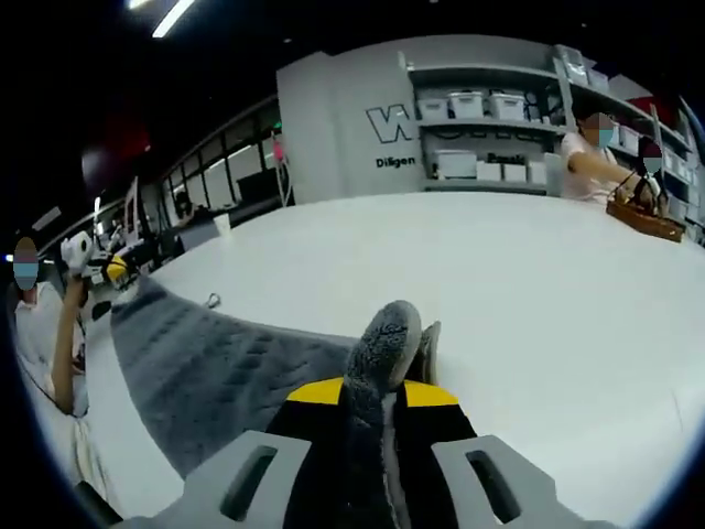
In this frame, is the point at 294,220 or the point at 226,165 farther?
the point at 226,165

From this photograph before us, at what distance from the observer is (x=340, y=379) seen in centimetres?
10.6

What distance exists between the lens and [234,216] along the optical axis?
219.4 cm

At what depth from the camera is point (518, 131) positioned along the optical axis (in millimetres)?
1790

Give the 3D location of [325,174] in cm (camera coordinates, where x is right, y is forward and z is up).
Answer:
(-50.2, 264.5, 123.3)

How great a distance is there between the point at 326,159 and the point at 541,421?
2940 mm

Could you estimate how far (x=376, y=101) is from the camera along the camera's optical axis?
218.6 cm

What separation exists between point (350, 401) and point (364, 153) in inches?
113.12

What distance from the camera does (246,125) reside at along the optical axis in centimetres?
323.6

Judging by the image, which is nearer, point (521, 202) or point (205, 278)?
point (205, 278)

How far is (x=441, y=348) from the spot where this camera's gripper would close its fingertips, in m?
0.07

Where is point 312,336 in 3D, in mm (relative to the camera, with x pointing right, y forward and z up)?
(-48, 200, -55)

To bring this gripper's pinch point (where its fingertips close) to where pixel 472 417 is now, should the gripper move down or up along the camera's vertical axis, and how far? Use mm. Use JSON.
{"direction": "down", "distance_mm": 32}

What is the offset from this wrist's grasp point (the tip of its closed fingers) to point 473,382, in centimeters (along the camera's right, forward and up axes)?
(6.3, 1.1, -2.0)

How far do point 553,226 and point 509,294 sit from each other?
0.35m

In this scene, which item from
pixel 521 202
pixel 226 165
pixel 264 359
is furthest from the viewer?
pixel 226 165

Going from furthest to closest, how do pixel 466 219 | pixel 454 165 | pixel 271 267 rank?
pixel 454 165 > pixel 466 219 > pixel 271 267

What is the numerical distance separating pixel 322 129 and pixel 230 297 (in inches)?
108.57

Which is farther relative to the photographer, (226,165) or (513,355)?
(226,165)

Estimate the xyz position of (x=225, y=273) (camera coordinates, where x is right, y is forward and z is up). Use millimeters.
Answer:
(-289, 415, 3)

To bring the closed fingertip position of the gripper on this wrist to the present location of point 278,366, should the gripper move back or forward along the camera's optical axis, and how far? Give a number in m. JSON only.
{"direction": "forward", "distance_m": 0.041}

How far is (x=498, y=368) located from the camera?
0.471 feet

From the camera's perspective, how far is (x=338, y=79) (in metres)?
2.12

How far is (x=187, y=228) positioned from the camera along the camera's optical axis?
2280 millimetres

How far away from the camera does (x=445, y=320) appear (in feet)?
0.68

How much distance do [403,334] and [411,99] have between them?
2858mm

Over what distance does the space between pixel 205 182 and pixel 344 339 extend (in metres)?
5.69
